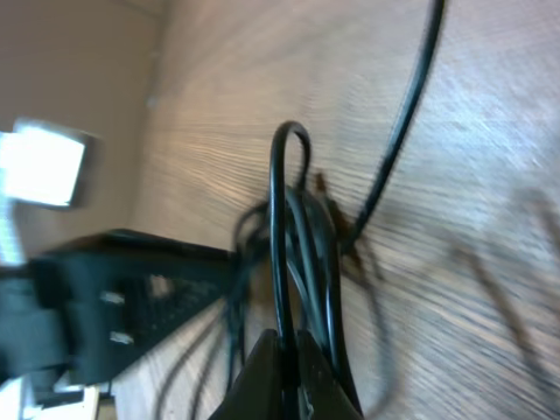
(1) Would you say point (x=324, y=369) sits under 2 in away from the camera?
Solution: No.
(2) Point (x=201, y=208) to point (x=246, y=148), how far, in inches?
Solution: Looks like 3.8 in.
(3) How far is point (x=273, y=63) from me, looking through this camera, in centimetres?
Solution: Close to 24.8 cm.
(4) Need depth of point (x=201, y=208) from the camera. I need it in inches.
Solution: Roughly 13.4 in from the viewpoint.
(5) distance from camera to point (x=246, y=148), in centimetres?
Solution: I'd estimate 26.8 cm.
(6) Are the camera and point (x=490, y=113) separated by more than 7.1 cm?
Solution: Yes.
